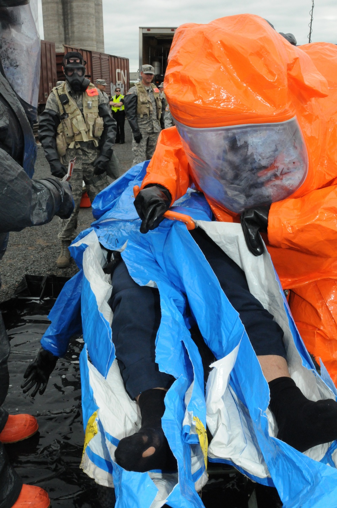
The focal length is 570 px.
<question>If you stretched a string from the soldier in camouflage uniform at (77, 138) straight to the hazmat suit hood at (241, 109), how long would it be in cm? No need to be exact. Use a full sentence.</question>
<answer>The distance from the soldier in camouflage uniform at (77, 138) to the hazmat suit hood at (241, 109) is 264 cm.</answer>
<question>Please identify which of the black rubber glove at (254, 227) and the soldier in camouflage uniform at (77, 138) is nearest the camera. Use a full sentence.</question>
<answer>Of the two, the black rubber glove at (254, 227) and the soldier in camouflage uniform at (77, 138), the one nearest the camera is the black rubber glove.</answer>
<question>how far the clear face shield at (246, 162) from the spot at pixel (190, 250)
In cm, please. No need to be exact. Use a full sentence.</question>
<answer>A string stretched from the clear face shield at (246, 162) to the spot at pixel (190, 250) would measure 36 cm.</answer>
